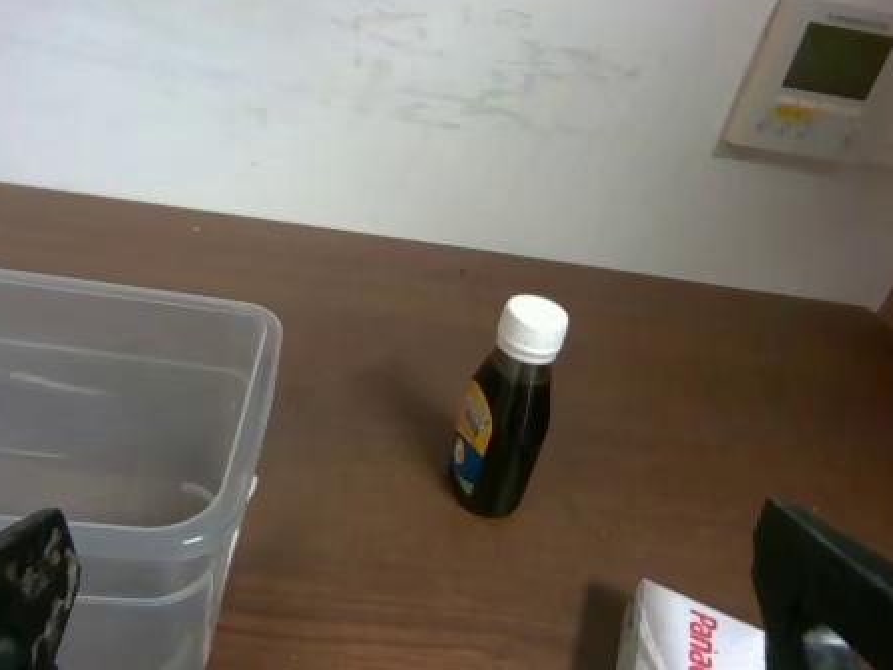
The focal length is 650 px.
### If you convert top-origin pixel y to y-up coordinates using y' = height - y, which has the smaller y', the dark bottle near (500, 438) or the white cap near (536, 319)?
the dark bottle

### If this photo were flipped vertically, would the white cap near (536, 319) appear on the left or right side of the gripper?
right

